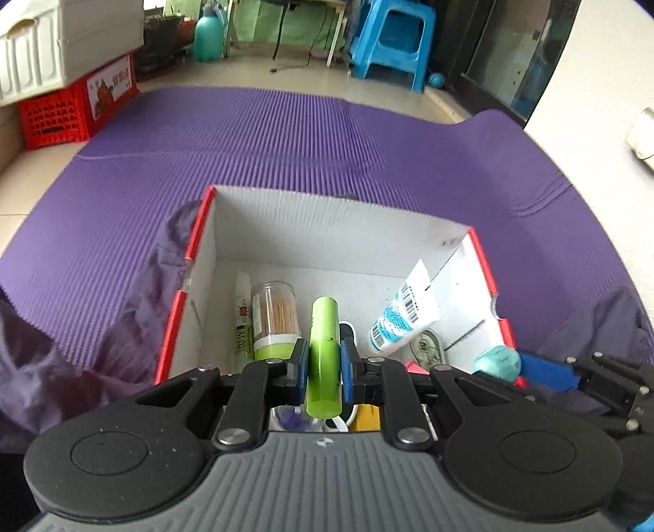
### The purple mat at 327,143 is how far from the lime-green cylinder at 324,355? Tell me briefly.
My estimate is 0.588 m.

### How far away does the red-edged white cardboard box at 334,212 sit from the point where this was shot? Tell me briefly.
Approximately 0.301 m.

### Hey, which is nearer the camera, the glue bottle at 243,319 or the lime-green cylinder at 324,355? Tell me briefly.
The lime-green cylinder is closer to the camera.

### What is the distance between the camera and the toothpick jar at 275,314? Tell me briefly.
I'd say 0.279 m.

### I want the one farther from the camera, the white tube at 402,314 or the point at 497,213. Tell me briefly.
Probably the point at 497,213.

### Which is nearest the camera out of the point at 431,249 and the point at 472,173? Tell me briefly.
The point at 431,249 is closest.

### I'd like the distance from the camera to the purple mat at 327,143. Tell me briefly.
It's about 0.626 m away.

